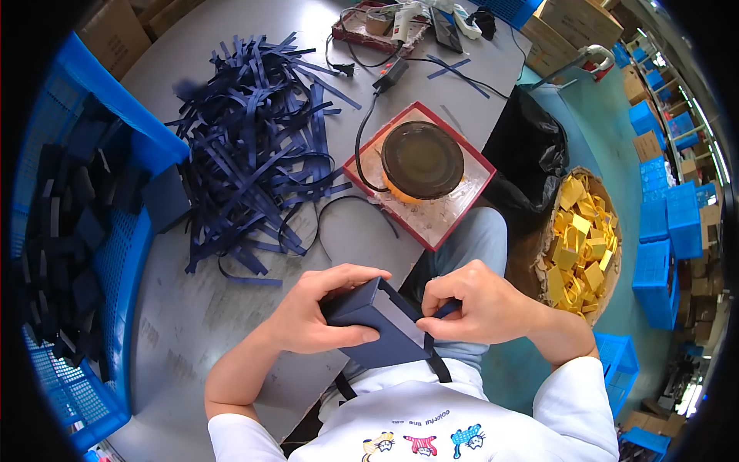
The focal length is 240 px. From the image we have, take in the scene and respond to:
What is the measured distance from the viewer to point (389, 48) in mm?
393

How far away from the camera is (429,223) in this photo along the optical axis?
375 mm

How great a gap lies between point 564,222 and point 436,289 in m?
0.82

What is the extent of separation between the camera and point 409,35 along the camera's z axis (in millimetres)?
429

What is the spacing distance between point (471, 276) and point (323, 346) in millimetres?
142

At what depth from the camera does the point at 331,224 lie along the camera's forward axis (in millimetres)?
353

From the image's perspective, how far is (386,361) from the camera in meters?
0.23

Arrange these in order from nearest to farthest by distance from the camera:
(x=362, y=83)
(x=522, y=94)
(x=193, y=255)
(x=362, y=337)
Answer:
(x=362, y=337) → (x=193, y=255) → (x=362, y=83) → (x=522, y=94)

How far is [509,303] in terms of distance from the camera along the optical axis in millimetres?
177

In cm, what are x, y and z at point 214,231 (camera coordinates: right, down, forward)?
(-25.9, -0.6, 30.8)

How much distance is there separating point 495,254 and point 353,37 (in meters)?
0.56

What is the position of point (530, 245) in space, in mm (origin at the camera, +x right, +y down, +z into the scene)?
(541, 34, 731)

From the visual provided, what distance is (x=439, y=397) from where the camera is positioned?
0.829 ft

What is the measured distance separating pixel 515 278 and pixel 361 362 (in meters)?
0.78

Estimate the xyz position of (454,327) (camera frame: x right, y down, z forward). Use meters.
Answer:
(0.067, 0.082, 0.196)

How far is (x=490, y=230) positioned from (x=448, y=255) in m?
0.11

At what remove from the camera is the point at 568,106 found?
3.983 feet

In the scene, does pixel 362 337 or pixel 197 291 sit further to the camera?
pixel 197 291

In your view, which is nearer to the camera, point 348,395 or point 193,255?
point 193,255

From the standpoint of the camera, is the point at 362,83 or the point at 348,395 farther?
the point at 362,83

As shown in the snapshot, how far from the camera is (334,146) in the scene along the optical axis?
372mm

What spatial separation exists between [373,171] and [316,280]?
22.8 centimetres

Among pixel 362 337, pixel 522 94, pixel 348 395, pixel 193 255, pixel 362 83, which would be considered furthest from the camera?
pixel 522 94
